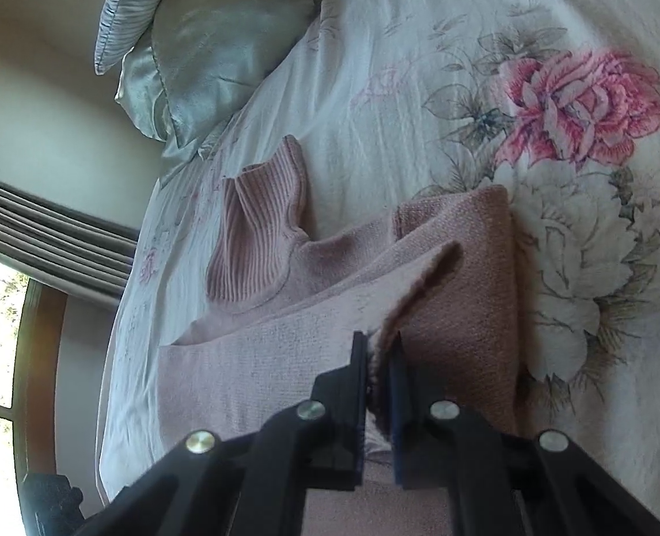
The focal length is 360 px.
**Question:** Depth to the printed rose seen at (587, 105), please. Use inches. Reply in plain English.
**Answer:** The printed rose seen at (587, 105) sits 5.8 inches from the camera.

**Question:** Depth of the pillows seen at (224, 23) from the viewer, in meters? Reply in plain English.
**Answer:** The pillows seen at (224, 23) lies at roughly 0.542 meters from the camera.

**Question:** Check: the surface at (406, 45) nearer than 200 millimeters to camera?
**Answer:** No

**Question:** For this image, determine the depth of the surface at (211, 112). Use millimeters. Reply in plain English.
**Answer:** The range from the camera to the surface at (211, 112) is 673 millimeters.

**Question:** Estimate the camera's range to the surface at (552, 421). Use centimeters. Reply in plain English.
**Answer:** The range from the camera to the surface at (552, 421) is 13.1 centimeters.

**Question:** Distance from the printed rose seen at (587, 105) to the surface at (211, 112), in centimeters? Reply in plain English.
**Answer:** The real-world distance between the surface at (211, 112) and the printed rose seen at (587, 105) is approximately 70.1 centimeters.

